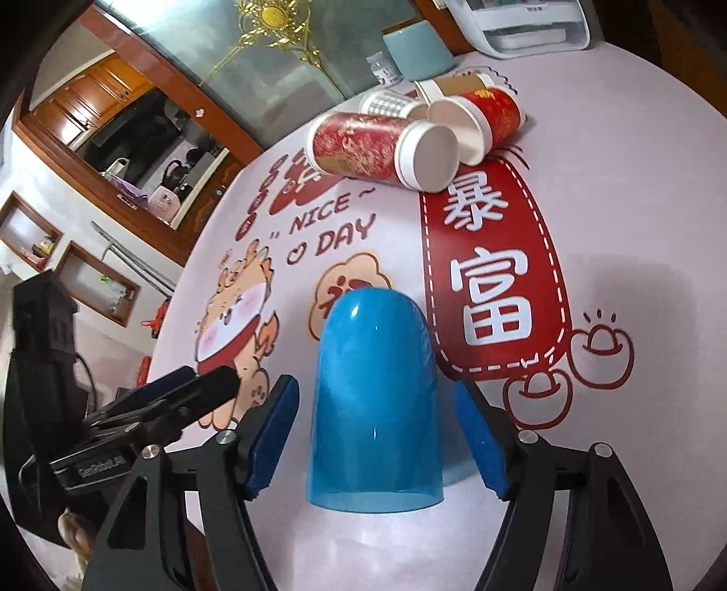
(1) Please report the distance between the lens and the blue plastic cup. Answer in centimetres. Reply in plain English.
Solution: About 10.4 centimetres.
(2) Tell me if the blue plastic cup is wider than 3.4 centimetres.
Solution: yes
